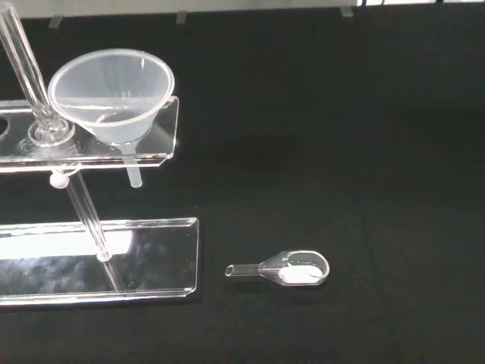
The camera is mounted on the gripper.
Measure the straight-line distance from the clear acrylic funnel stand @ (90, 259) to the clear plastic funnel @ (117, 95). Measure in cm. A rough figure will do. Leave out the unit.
21
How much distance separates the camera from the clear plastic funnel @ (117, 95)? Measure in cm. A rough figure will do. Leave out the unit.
37
